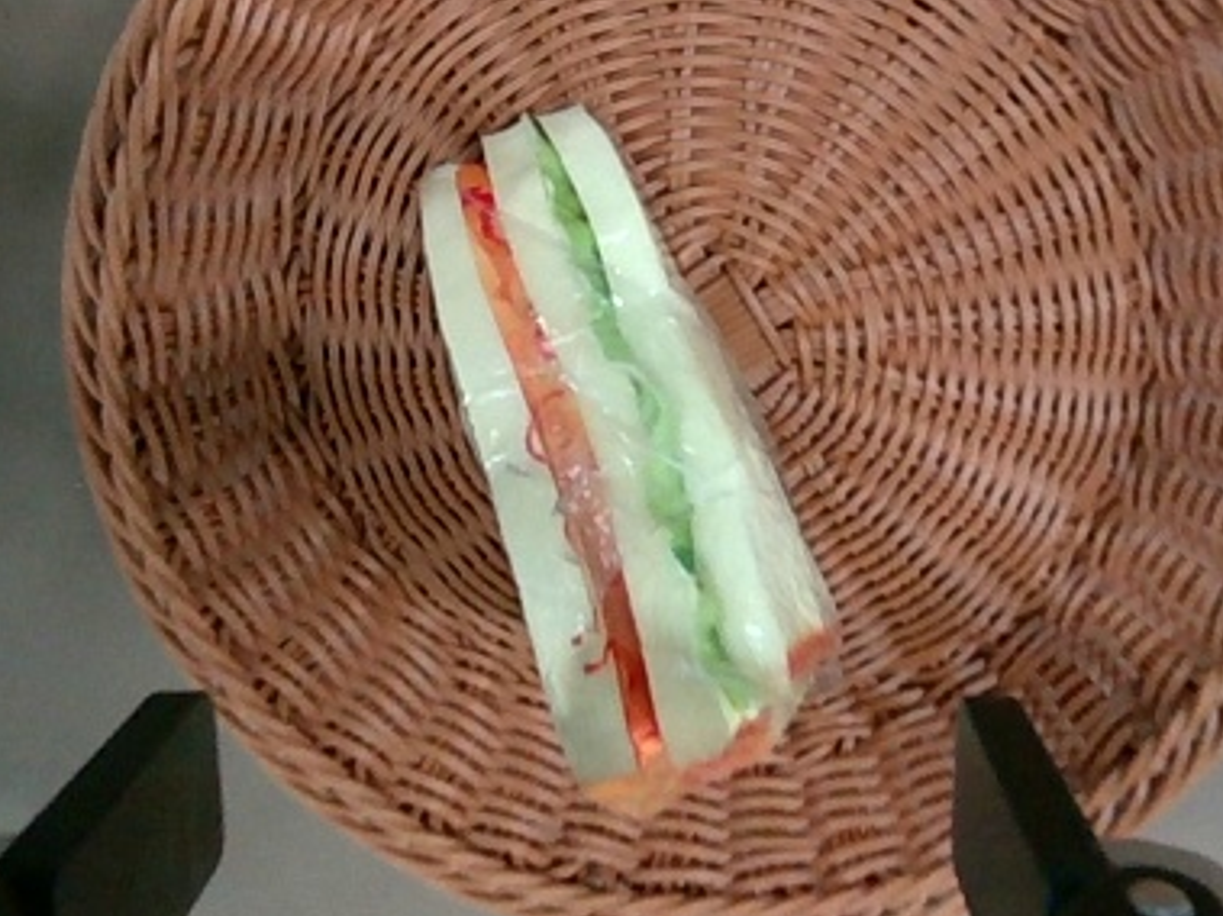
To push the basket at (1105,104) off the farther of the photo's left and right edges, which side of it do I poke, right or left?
right

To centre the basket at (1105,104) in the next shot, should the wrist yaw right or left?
right

